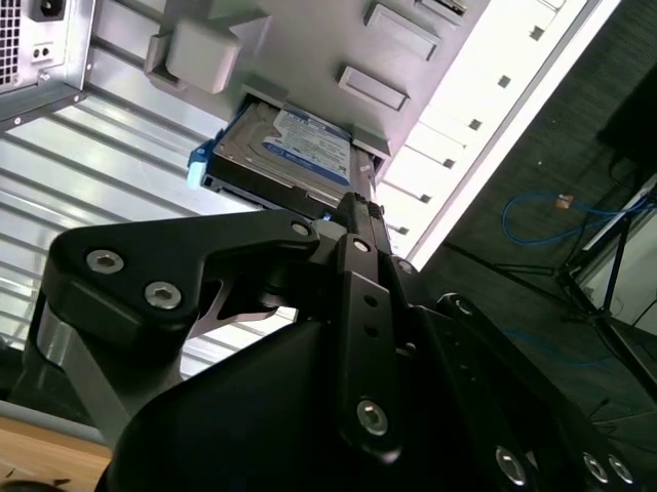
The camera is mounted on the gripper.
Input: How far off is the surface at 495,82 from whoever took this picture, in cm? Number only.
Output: 33.2
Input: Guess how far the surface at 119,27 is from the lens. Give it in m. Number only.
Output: 0.320
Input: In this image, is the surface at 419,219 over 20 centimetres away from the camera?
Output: Yes
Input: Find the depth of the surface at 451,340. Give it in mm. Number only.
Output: 91
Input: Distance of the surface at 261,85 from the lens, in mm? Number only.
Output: 319
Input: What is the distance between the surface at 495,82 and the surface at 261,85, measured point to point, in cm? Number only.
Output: 19.1
